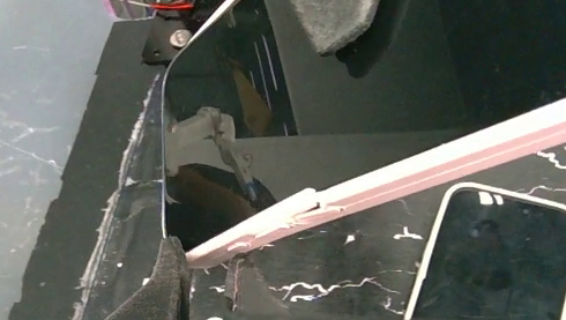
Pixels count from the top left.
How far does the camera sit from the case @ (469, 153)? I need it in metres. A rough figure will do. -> About 0.09 m from the camera.
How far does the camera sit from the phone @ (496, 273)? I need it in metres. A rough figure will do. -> About 0.28 m from the camera.
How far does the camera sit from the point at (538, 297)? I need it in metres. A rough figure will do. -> About 0.27 m from the camera.
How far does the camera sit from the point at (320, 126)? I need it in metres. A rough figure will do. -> About 0.11 m from the camera.
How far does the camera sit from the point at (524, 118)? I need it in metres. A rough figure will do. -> About 0.09 m from the camera.
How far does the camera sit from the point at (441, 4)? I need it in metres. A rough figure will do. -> About 0.10 m from the camera.
